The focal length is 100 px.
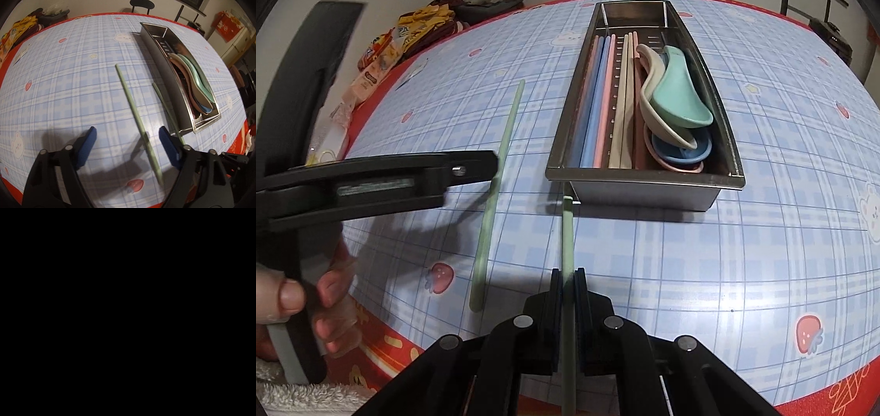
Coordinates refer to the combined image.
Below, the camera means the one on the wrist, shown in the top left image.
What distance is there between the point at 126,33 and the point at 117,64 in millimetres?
138

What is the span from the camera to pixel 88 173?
0.346 feet

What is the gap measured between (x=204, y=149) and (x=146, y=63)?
219 mm

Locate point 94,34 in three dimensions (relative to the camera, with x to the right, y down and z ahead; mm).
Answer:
(-94, -193, 217)

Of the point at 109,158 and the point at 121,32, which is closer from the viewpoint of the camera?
the point at 109,158

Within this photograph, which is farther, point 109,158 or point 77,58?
point 77,58

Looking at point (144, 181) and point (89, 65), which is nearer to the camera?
point (144, 181)

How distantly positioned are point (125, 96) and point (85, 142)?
0.323 feet

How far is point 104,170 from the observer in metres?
0.111

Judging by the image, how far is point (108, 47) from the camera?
0.647 ft

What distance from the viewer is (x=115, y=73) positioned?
0.172 meters

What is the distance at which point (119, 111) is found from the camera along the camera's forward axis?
147 mm

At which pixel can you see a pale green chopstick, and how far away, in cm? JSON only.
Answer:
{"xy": [137, 118], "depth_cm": 14.5}

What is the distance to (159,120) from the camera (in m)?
0.150

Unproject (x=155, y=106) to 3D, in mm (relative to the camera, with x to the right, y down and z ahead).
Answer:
(46, 7, 158)

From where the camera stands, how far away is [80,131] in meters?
0.127

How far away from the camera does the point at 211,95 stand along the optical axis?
14.1 centimetres

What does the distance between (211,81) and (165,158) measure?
26.4cm
